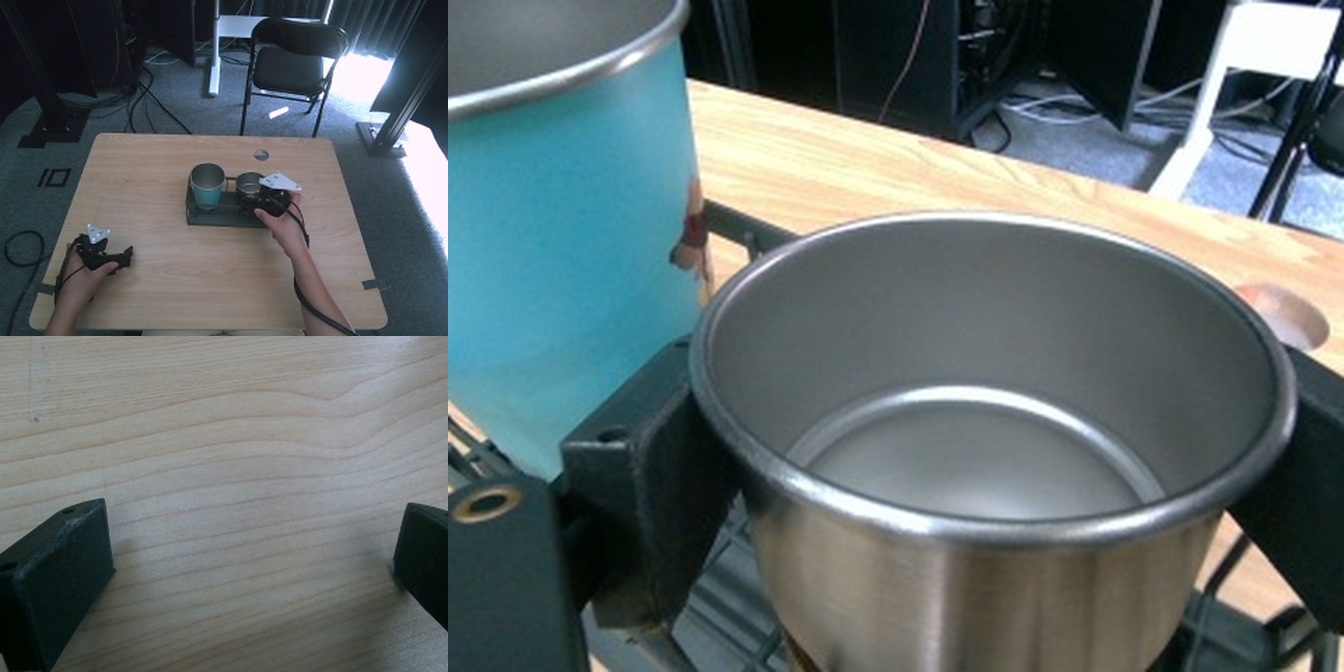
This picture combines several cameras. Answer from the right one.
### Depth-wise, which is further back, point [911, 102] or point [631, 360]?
point [911, 102]

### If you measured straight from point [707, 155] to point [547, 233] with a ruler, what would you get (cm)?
33.9 cm

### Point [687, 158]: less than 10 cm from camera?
no

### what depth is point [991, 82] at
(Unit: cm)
184.2 cm

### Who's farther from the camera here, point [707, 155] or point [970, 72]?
point [970, 72]

